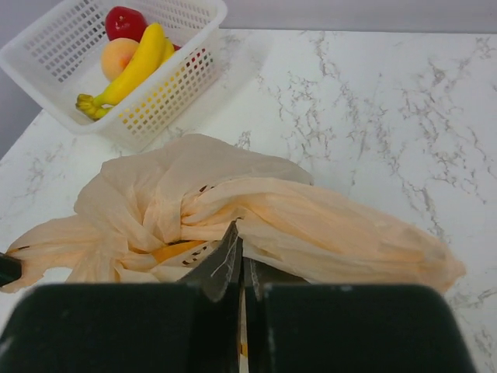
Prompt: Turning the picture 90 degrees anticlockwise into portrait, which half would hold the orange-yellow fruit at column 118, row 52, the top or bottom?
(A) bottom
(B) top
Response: A

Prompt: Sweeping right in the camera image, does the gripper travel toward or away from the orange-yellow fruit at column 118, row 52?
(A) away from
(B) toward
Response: A

